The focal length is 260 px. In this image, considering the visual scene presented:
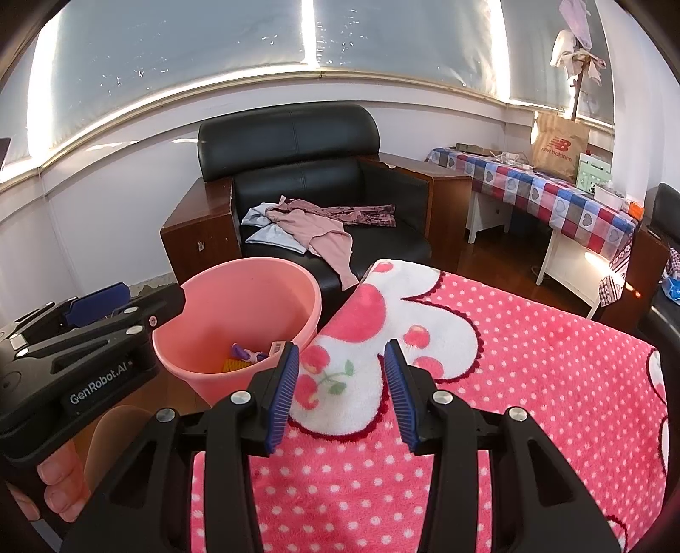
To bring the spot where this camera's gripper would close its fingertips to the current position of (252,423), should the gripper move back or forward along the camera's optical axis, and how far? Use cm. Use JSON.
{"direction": "back", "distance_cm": 5.9}

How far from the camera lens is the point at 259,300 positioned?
41.4 centimetres

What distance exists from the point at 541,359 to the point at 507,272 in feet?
3.92

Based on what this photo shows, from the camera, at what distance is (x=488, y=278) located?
1.19 m

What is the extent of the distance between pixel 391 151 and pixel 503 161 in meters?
0.67

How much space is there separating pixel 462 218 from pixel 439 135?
1000 mm

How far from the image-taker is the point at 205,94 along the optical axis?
822 mm

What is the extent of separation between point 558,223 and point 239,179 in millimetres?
1390

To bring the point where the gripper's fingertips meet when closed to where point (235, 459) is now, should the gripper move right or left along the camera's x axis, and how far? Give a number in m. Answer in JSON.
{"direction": "left", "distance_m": 0.028}

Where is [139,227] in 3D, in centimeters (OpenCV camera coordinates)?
(-104.6, -27.5, 104.6)

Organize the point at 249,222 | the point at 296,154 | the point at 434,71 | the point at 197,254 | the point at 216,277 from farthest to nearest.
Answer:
the point at 434,71 > the point at 296,154 > the point at 249,222 > the point at 197,254 > the point at 216,277

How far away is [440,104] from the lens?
1.27m

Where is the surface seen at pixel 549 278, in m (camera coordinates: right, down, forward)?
(1.169, -0.013, 1.127)

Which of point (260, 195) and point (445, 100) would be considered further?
point (445, 100)

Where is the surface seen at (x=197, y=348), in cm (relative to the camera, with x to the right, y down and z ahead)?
(-22.3, 10.5, 35.6)

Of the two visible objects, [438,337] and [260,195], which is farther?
[260,195]

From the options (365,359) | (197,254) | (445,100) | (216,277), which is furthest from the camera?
(445,100)

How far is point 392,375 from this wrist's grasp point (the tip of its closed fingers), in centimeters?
3.3

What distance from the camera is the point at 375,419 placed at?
20.8 cm

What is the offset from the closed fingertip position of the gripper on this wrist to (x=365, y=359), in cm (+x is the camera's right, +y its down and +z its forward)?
(2.4, 4.5, 13.4)

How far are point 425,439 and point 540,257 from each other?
70.19 inches

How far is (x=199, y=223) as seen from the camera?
51.2cm

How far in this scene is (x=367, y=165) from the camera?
1.01 metres

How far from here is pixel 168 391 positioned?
2.425 feet

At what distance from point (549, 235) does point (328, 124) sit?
63.64 inches

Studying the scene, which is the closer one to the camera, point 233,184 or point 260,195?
point 233,184

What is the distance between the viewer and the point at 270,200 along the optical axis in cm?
96.6
